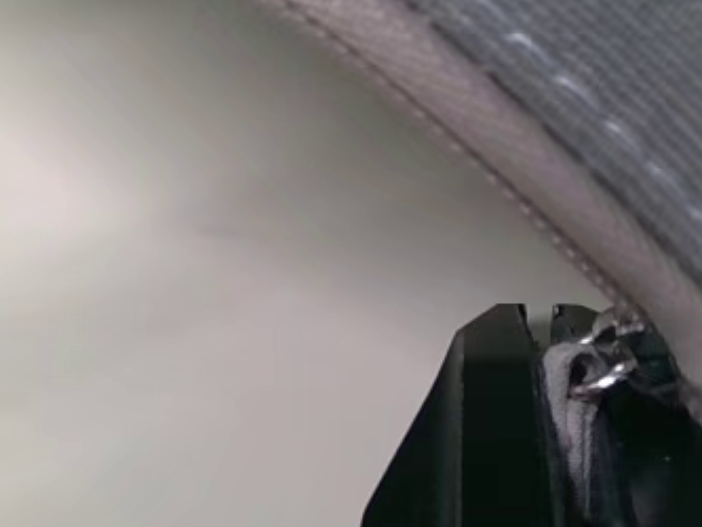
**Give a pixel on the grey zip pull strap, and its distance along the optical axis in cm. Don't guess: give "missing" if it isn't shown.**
(587,395), 7 cm

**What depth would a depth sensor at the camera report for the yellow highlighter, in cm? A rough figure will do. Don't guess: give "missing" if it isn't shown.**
missing

